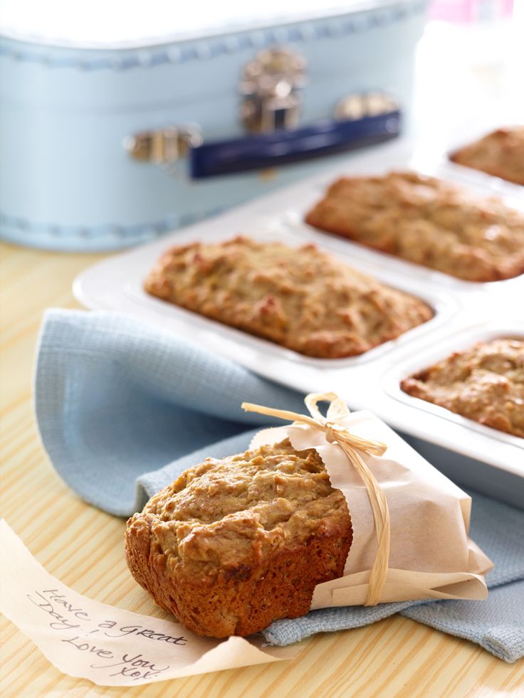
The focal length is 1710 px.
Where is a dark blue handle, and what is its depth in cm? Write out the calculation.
Pixel: (290, 144)
Edges: (189, 164), (399, 124)
Size in the image = sqrt((399 - 189)^2 + (164 - 124)^2) = 214 px
Real size ≈ 9.3 cm
Depth = focal length * real size / size in the image = 1710 * 9.3 / 214 = 74.3 cm
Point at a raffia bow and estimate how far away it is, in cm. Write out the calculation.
Pixel: (355, 461)
Edges: (310, 395), (379, 600)
Size in the image = sqrt((379 - 310)^2 + (600 - 395)^2) = 216 px
Real size ≈ 6.6 cm
Depth = focal length * real size / size in the image = 1710 * 6.6 / 216 = 52.2 cm
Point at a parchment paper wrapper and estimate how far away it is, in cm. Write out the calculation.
Pixel: (411, 520)
Edges: (302, 424), (460, 597)
Size in the image = sqrt((460 - 302)^2 + (597 - 424)^2) = 234 px
Real size ≈ 7.2 cm
Depth = focal length * real size / size in the image = 1710 * 7.2 / 234 = 52.6 cm
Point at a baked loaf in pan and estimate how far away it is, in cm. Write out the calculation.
Pixel: (285, 294)
Edges: (153, 269), (428, 318)
Size in the image = sqrt((428 - 153)^2 + (318 - 269)^2) = 279 px
Real size ≈ 10.5 cm
Depth = focal length * real size / size in the image = 1710 * 10.5 / 279 = 64.4 cm
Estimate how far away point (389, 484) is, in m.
0.521
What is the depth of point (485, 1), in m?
0.977
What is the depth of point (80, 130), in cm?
70.5
